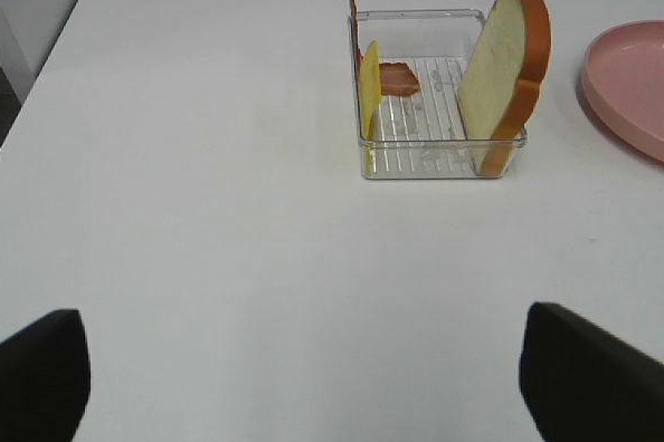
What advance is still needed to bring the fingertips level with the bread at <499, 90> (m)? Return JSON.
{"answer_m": 0.335}
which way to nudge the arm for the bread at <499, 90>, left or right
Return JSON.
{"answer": "right"}
